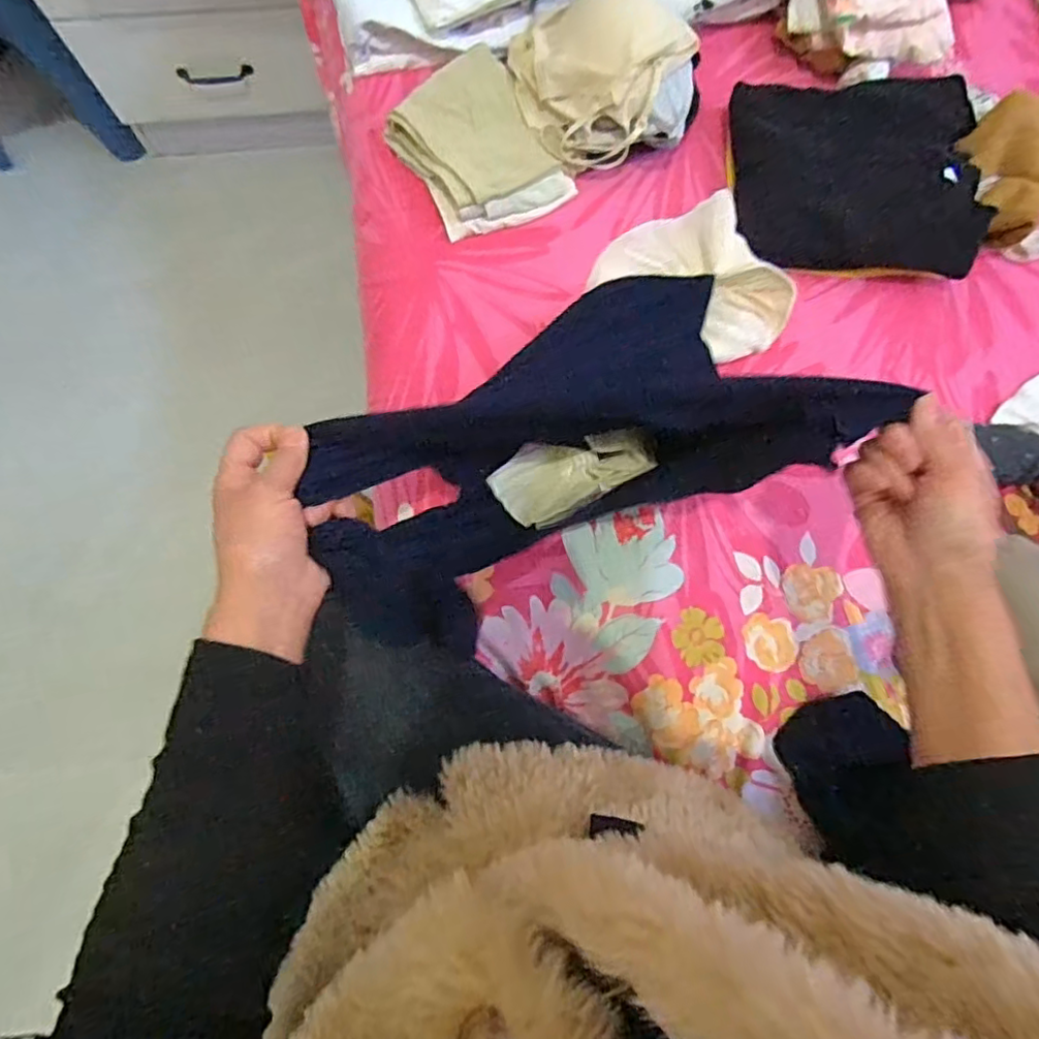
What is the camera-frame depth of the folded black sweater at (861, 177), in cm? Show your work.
Edges: (735, 209), (993, 209)
Actual span parallel to the image plane ≈ 26.2 cm
Apparent span = 993 − 735 = 258 px
Focal length ≈ 630 px
Depth = focal length × actual span / apparent span = 630 × 26.2 / 258 = 64.0 cm
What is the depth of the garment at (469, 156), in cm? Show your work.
Edges: (437, 70), (530, 222)
Actual span parallel to the image plane ≈ 18.2 cm
Apparent span = √((530 − 437)² + (222 − 70)²) = 178 px
Depth = focal length × actual span / apparent span = 630 × 18.2 / 178 = 64.4 cm
